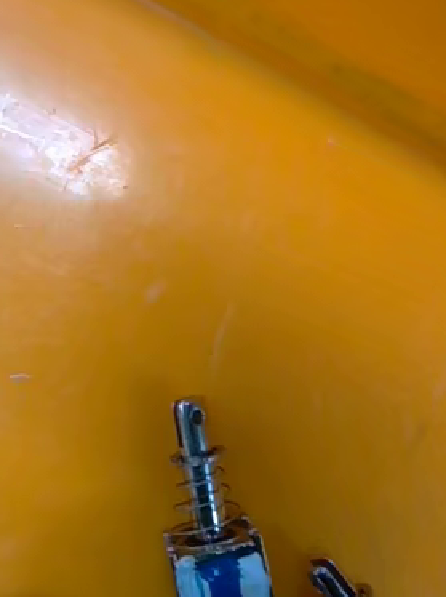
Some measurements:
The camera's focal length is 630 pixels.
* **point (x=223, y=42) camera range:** 11.1 cm
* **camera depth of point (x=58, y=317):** 10.7 cm
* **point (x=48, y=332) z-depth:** 10.6 cm
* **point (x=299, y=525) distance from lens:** 11.4 cm
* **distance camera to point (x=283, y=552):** 11.4 cm
